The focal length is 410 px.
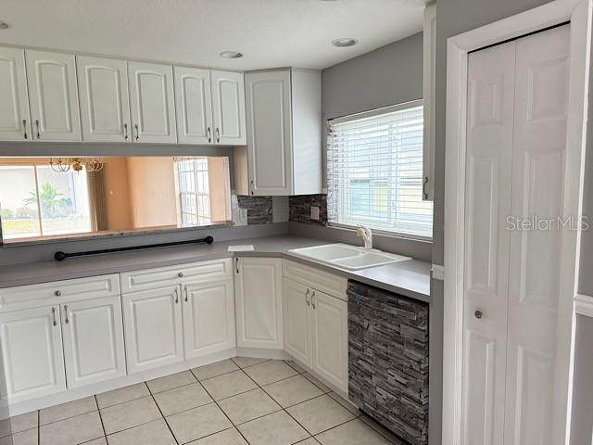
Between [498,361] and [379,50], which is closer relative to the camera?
[498,361]

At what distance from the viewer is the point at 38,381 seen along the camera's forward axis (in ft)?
8.78

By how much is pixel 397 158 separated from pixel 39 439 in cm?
285

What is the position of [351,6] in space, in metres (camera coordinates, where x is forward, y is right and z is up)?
(2.16, 0.29, 1.13)

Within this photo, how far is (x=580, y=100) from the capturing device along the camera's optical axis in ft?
4.32

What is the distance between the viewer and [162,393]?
9.54 ft

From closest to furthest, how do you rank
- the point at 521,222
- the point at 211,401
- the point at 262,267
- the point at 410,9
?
the point at 521,222 → the point at 410,9 → the point at 211,401 → the point at 262,267

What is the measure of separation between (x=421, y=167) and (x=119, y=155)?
2.31 meters

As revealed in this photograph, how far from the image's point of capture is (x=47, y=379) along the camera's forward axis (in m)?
2.70

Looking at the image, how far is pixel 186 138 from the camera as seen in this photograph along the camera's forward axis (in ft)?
10.8

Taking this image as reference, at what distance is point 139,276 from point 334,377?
60.1 inches

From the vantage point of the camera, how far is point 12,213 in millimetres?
2969

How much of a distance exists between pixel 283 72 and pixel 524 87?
7.40 ft

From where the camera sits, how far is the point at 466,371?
1.80 m

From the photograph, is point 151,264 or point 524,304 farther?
point 151,264

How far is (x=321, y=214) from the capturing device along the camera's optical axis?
12.3 ft

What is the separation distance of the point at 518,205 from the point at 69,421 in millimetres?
2825

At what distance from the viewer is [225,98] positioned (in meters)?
3.43

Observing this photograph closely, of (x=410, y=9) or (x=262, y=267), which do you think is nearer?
(x=410, y=9)

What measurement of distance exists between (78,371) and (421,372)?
2241 millimetres

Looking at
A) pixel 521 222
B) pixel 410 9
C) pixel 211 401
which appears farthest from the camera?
pixel 211 401

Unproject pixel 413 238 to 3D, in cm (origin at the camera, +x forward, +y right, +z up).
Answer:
(281, 80, -11)

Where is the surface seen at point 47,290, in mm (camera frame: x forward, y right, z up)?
(2658, -1604, -439)
